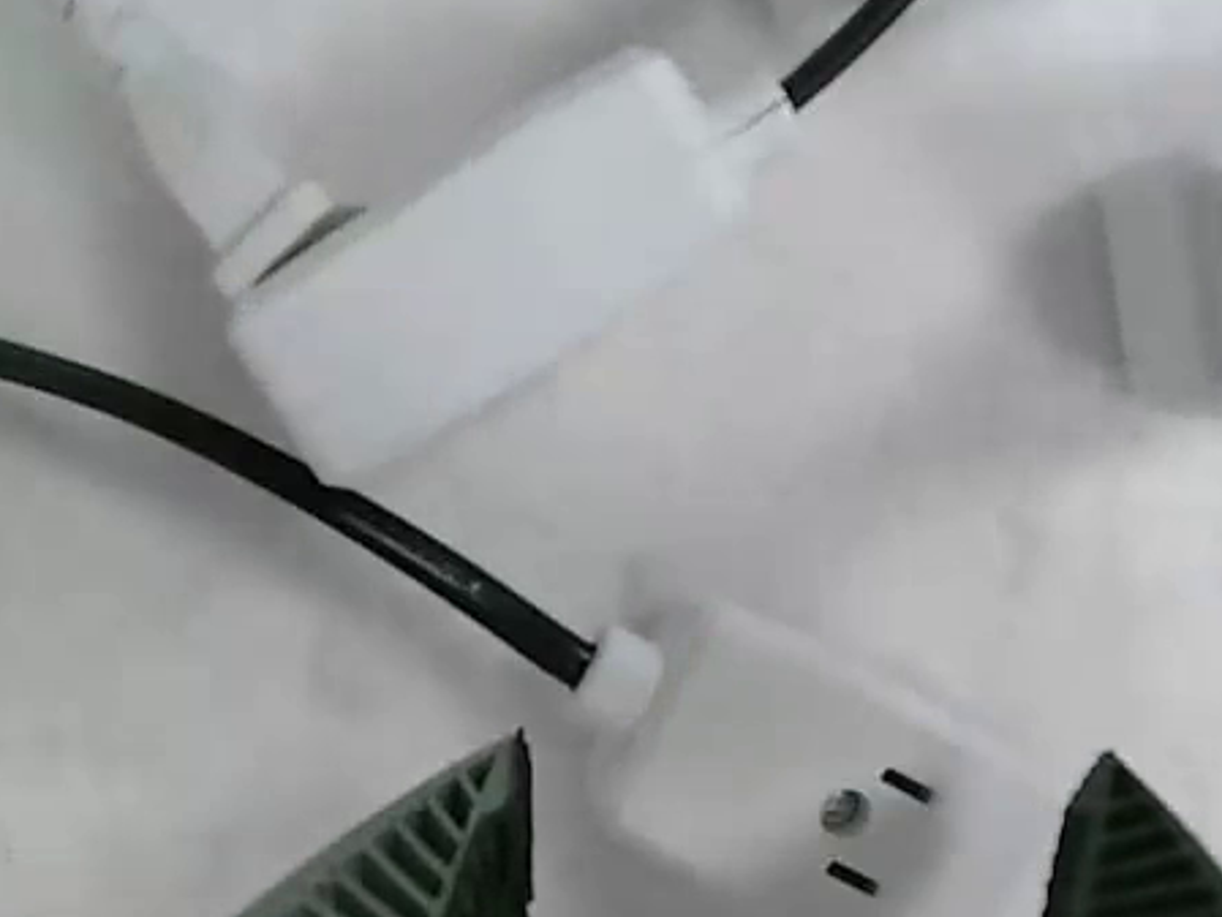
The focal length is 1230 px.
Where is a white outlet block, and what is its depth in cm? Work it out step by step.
Position in the image: (760, 727)
Edge pixels: (650, 709), (1015, 886)
Apparent size = sqrt((1015 - 650)^2 + (886 - 709)^2) = 406 px
True size ≈ 4.7 cm
Distance from the camera = focal length * true size / apparent size = 1230 * 4.7 / 406 = 14.2 cm
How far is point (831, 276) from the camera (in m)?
0.15
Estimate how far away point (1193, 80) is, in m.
0.14
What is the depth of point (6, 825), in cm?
15.0
